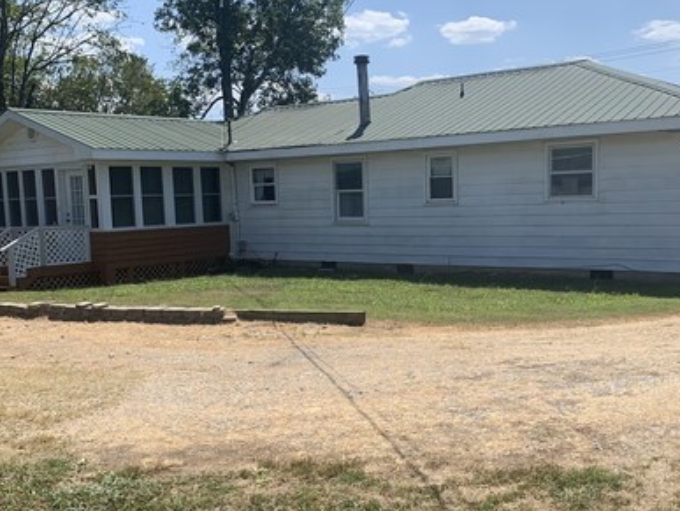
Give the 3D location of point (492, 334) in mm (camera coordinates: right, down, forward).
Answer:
(1749, 905, 10023)

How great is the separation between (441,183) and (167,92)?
79.2 ft

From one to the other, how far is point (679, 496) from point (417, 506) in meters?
1.31

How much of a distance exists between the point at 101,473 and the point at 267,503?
1.17 metres

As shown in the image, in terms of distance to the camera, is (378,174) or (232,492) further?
(378,174)

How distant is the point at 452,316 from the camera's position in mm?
11491

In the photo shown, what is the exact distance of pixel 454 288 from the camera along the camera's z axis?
1466 cm

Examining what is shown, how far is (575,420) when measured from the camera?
579 cm

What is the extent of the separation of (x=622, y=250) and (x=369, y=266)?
5.53 meters

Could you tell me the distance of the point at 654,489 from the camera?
4.42 m

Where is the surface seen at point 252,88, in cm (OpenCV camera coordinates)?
(-356, -677, 3634)

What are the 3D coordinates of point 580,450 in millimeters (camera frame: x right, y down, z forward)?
(1414, 1145, 5103)

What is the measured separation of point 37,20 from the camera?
25539mm

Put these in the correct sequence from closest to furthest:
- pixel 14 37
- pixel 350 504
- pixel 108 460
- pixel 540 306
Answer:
pixel 350 504
pixel 108 460
pixel 540 306
pixel 14 37

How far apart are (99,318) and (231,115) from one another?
2479cm

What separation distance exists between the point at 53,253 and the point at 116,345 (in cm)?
861

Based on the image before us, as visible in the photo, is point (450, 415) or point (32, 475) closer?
point (32, 475)

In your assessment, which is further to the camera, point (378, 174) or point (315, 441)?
point (378, 174)

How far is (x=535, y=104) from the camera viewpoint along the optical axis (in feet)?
55.3

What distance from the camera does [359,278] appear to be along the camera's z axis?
17.2 meters

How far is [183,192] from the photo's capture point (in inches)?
793

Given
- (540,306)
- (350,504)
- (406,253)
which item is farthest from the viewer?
(406,253)

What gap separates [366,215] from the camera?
18.5m
